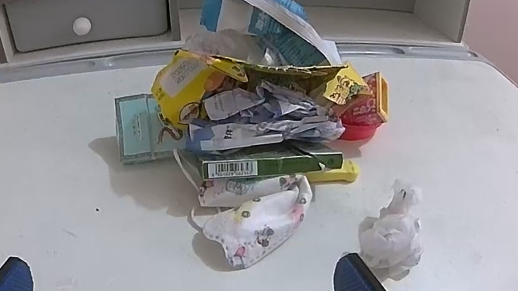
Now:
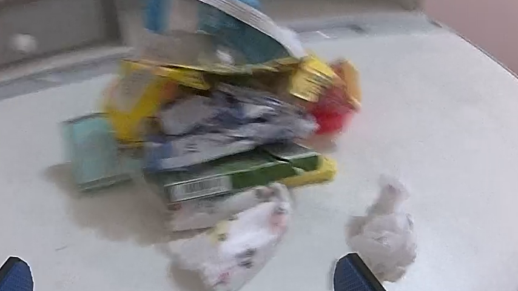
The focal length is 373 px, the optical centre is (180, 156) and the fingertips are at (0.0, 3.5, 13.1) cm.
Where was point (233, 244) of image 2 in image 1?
[253, 223]
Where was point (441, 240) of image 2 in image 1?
[447, 250]
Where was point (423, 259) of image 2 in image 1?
[426, 263]
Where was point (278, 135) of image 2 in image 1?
[307, 133]
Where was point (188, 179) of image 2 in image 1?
[222, 160]
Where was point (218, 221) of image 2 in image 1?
[243, 201]
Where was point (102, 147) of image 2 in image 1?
[147, 125]
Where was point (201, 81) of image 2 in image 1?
[243, 74]
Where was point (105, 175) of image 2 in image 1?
[147, 151]
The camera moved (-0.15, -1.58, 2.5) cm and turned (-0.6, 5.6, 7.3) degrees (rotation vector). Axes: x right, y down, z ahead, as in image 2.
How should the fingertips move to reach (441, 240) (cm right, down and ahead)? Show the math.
In image 1: (447, 250)
Lens distortion: too large to triangulate
Depth by eye ≈ 20.5 cm
Right of the camera ≈ 17.9 cm
Down from the camera ≈ 5.8 cm
From the fingertips = (right, down, depth) − fingertips = (17.9, 5.8, 20.5) − (0.0, 3.5, 13.1) = (17.9, 2.3, 7.4) cm
Is that point where the fingertips would close? no
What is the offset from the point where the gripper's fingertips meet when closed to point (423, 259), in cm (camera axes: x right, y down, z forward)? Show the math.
In image 1: (426, 263)
Lens distortion: too large to triangulate
Depth by eye ≈ 19.8 cm
Right of the camera ≈ 15.7 cm
Down from the camera ≈ 6.7 cm
From the fingertips = (right, down, depth) − fingertips = (15.7, 6.7, 19.8) − (0.0, 3.5, 13.1) = (15.7, 3.2, 6.7) cm
Is that point where the fingertips would close? no
